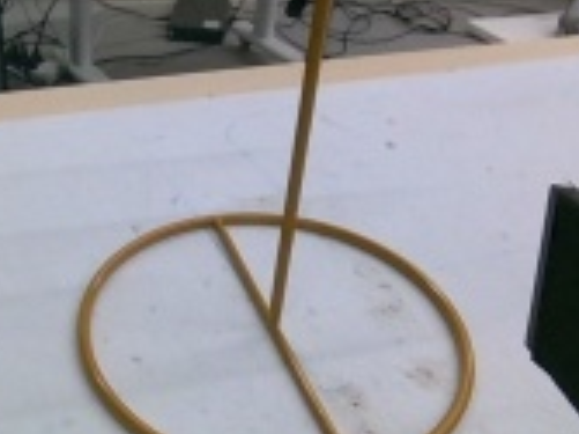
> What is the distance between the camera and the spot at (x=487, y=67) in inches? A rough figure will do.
~24 in
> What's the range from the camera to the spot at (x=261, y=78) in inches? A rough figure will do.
~23 in
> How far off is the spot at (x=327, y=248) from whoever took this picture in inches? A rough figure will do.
~15 in
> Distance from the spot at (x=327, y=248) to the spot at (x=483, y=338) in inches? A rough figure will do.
~3 in
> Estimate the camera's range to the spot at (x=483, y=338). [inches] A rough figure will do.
~13 in
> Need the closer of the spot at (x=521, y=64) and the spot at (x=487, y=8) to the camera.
The spot at (x=521, y=64)
